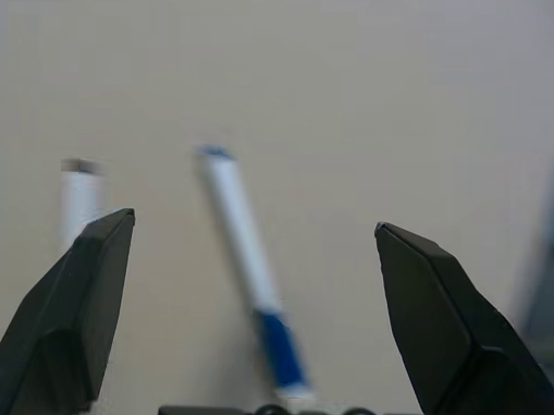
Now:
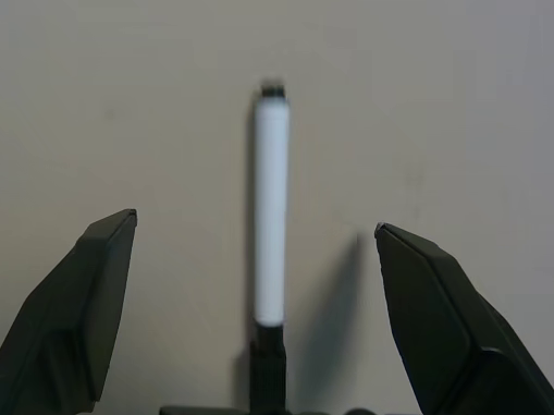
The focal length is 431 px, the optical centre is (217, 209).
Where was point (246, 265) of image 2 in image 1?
hidden
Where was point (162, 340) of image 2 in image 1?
hidden
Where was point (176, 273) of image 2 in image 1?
hidden
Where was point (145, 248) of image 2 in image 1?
[1, 295]
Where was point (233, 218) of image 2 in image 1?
hidden
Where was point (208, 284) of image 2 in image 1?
hidden
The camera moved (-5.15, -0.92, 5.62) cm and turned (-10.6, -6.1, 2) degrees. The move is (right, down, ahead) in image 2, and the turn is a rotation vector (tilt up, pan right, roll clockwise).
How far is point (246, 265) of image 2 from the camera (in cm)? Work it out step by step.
In image 1: hidden, so can't triangulate
Depth by eye ~ 15.1 cm
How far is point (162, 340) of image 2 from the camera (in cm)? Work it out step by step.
In image 1: hidden, so can't triangulate
Depth by eye ~ 16.0 cm
